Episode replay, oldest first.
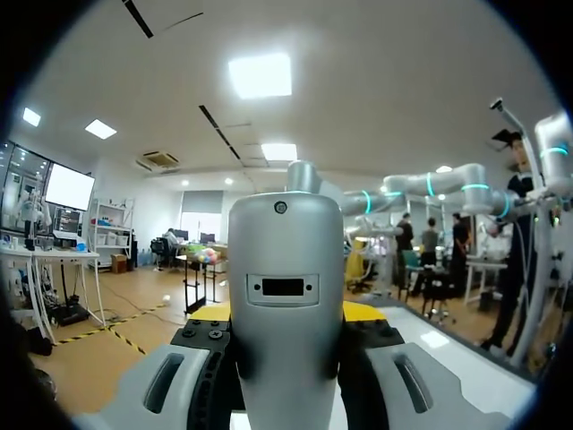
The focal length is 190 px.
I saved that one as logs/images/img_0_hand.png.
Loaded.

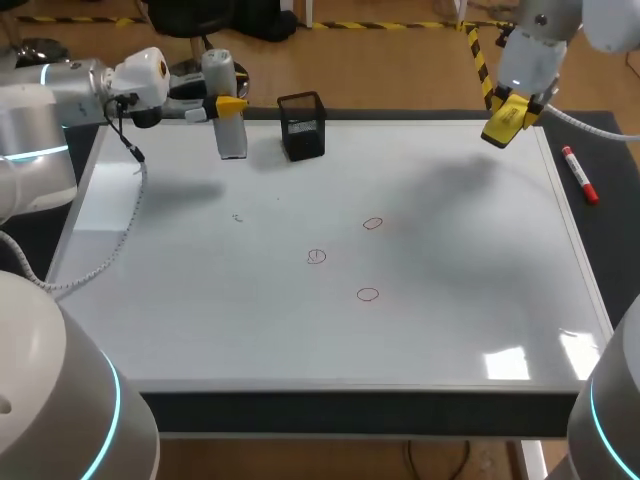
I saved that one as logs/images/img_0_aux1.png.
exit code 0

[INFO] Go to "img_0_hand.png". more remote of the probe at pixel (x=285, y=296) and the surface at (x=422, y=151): surface at (x=422, y=151)
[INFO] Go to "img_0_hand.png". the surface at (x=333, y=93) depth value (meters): 1.8
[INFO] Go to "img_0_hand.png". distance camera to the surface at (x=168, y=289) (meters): 2.7
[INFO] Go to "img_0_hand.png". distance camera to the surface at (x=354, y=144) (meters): 2.9
